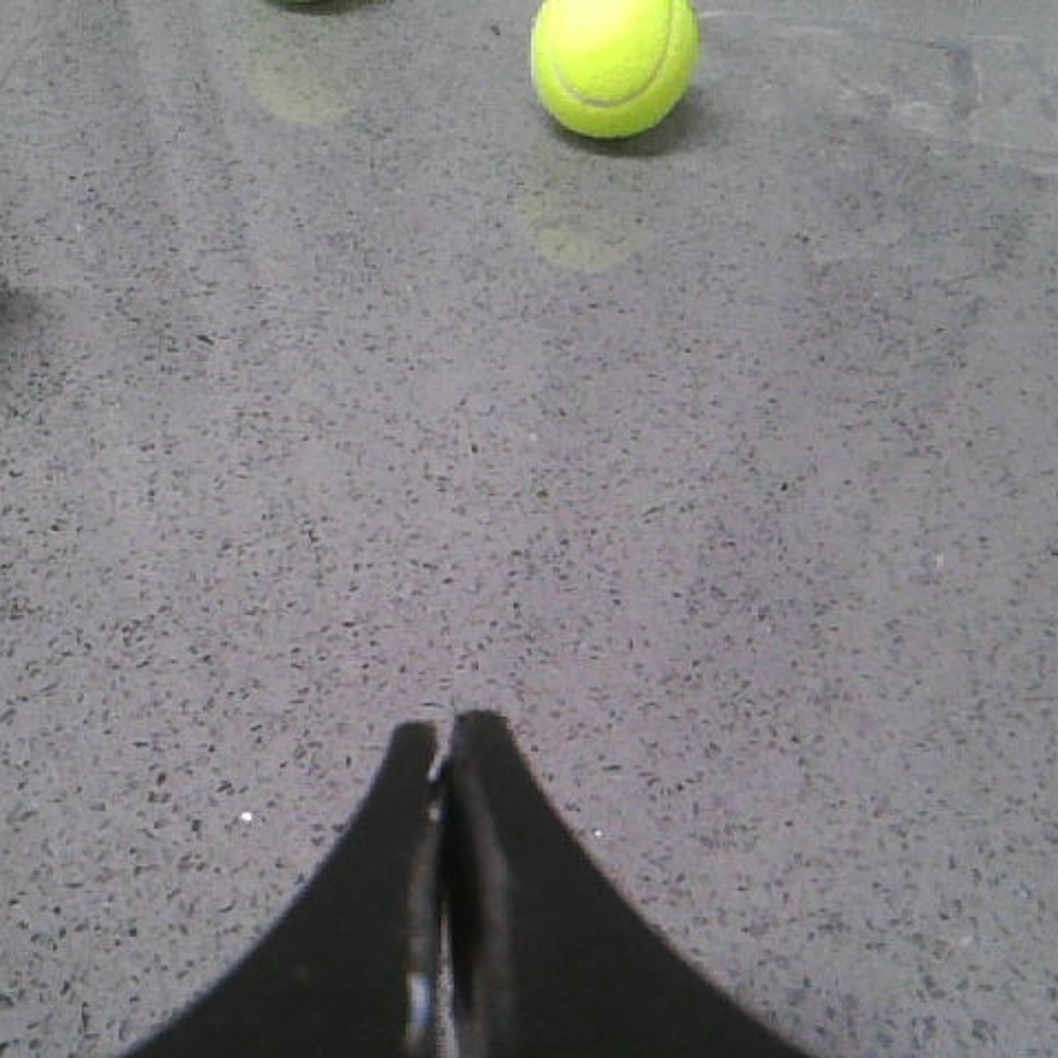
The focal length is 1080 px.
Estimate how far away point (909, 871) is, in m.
0.25
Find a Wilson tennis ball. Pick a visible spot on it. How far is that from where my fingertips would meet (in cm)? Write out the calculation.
Where the fingertips would meet: at (474, 801), depth ≈ 11.7 cm
Wilson tennis ball: at (613, 60), depth ≈ 42.3 cm
Ahead = object depth − fingertip depth = 42.3 − 11.7 = 30.6 cm
Right of the fingertips ≈ 6.2 cm
Down from the fingertips ≈ -20.4 cm
Total distance = √(ahead² + right² + down²) = √(30.6² + 6.2² + (-20.4)²) = 37.3 cm
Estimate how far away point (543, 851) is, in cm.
8.6
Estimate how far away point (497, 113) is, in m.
0.47
